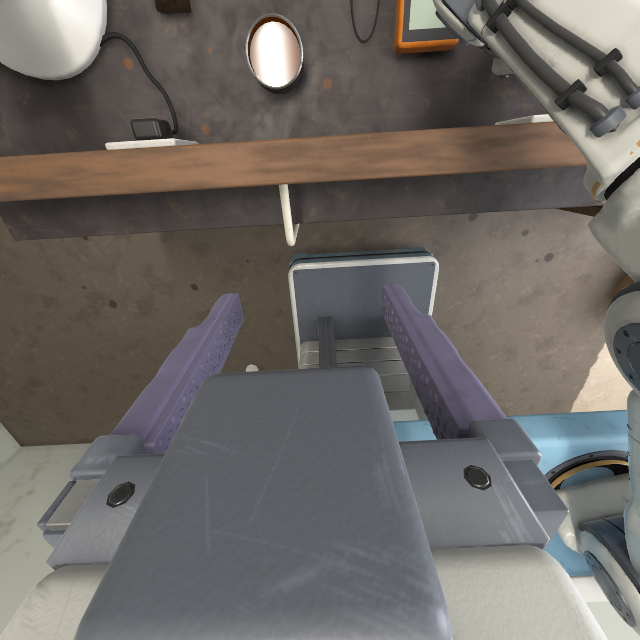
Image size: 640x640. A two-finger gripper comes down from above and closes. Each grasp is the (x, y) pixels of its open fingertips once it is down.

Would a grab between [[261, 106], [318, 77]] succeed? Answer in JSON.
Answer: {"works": false, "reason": "slips"}

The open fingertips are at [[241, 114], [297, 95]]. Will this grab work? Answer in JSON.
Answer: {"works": false, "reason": "slips"}

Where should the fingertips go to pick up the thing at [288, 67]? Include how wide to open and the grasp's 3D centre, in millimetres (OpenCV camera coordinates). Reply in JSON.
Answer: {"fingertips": [[248, 76], [306, 42]], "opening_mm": 90, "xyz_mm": [-59, -357, 398]}

